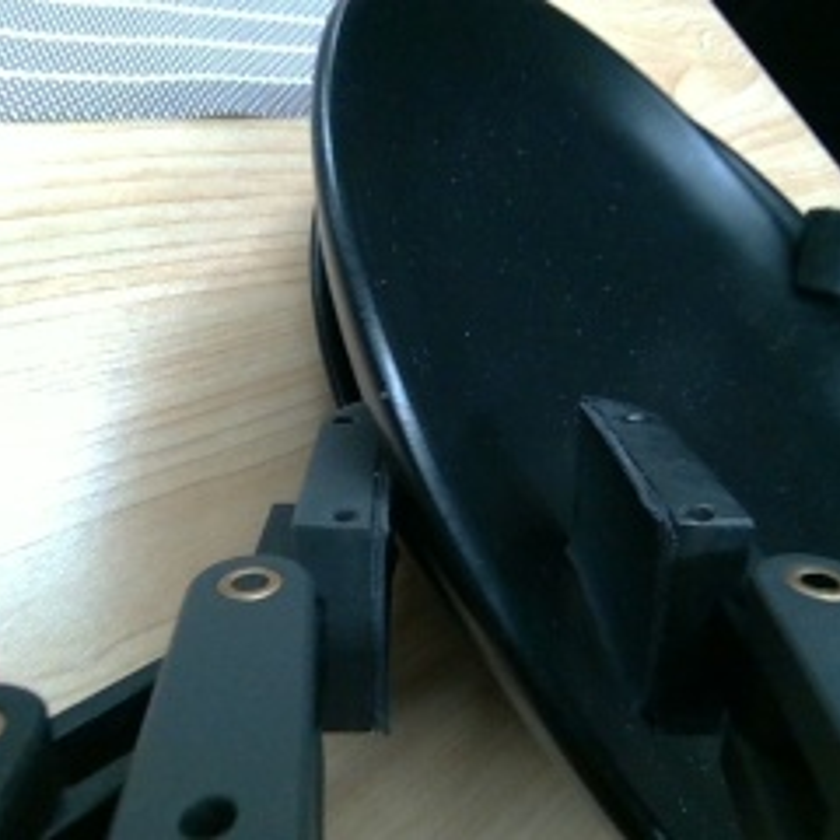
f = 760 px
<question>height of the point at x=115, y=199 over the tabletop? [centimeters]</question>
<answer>0.0 centimeters.</answer>
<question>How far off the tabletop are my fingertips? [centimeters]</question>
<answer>5.3 centimeters.</answer>
